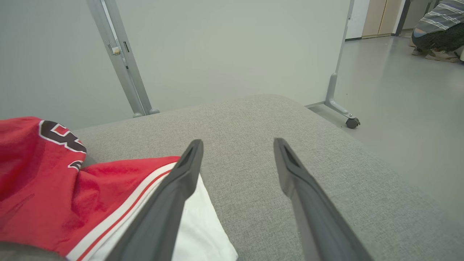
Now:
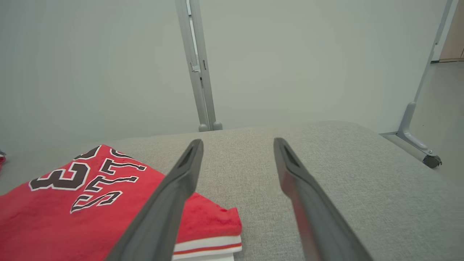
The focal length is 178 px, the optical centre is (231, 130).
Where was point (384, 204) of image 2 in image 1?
hidden
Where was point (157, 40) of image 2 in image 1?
[62, 20]
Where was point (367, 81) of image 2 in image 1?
[293, 56]
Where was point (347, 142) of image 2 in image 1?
[265, 111]
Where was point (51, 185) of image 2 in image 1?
out of view
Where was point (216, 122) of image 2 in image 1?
[152, 109]
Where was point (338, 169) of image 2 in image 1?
[253, 136]
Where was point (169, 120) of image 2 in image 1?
[96, 113]
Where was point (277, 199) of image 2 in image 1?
hidden
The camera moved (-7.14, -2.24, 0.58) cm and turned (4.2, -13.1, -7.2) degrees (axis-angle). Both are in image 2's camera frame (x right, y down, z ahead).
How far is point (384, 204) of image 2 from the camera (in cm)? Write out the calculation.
Match in image 1: hidden, so can't triangulate
Depth ≈ 22.8 cm
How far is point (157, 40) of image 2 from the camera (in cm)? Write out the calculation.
Match in image 1: (62, 20)
Lens distortion: too large to triangulate
Depth ≈ 58.2 cm
